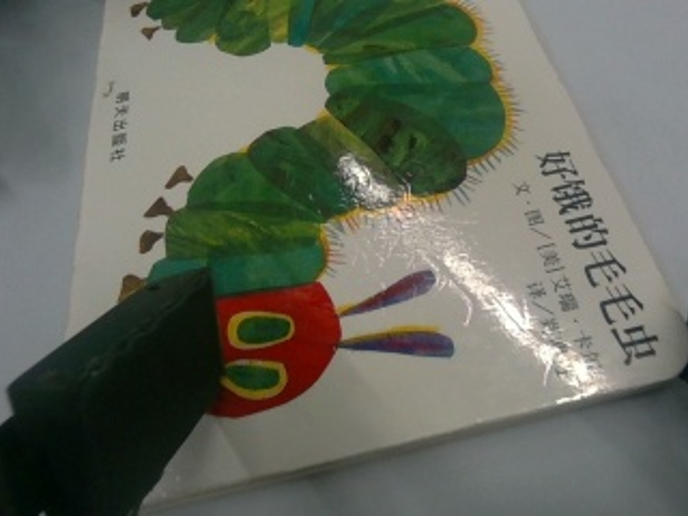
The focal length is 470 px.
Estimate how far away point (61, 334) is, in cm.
11.7
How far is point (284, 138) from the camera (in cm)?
11.1
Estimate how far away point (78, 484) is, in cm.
5.6
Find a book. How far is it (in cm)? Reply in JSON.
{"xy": [342, 155], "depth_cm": 10.5}
